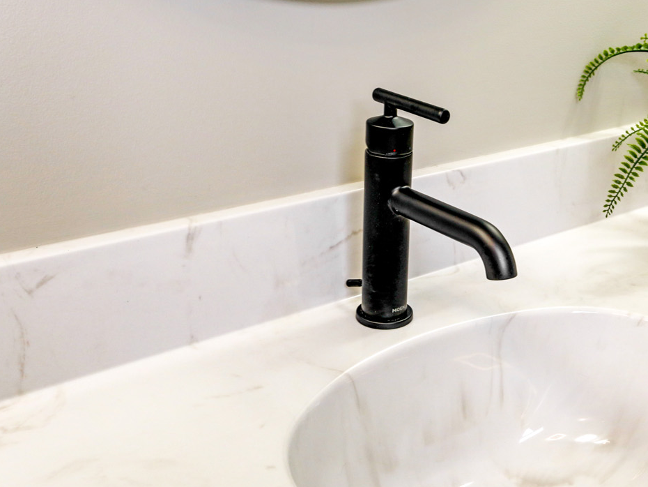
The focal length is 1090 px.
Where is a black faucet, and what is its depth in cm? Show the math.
Pixel: (403, 209)
Opposite edges: (395, 94), (412, 318)
Size in pixels = √((412 − 395)² + (318 − 94)²) = 225 px
Actual size ≈ 19.1 cm
Distance = focal length × actual size ÷ size in pixels = 1090 × 19.1 ÷ 225 = 92.5 cm
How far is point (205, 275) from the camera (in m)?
0.931
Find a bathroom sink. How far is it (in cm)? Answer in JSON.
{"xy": [532, 438], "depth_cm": 101.0}
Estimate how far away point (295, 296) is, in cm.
99.4
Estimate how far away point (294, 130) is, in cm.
96.7
